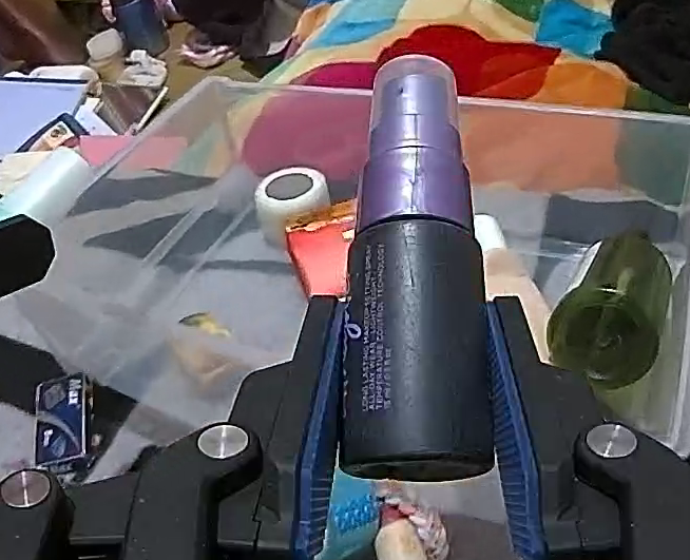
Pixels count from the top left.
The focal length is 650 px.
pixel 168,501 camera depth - 7.4 cm
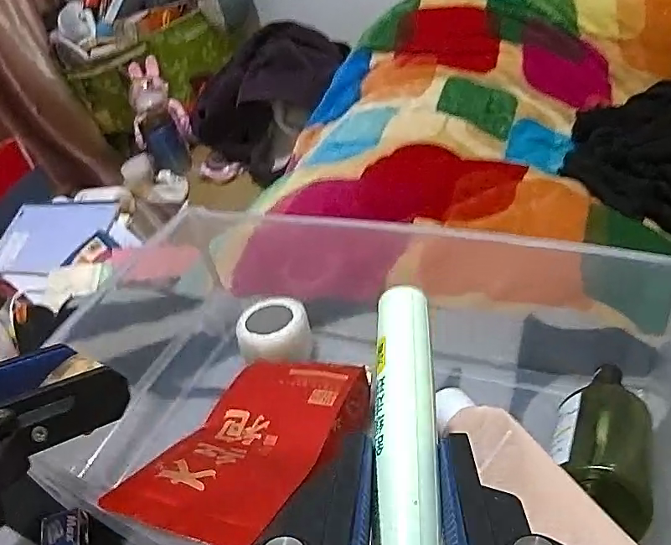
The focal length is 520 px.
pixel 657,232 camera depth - 43.9 cm
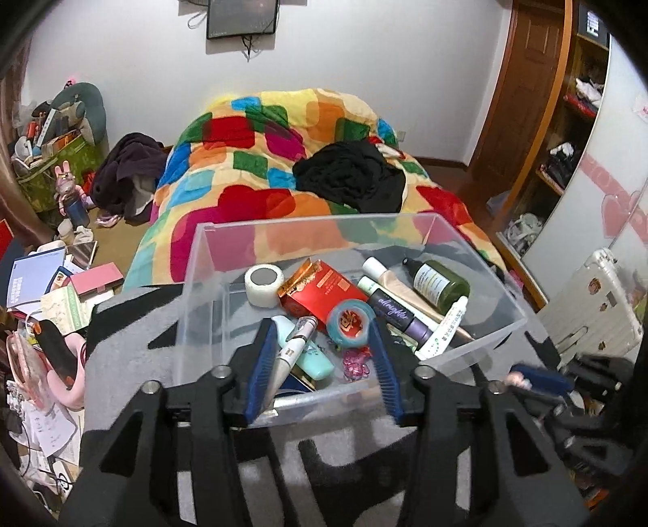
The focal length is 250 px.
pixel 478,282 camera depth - 21.0 cm
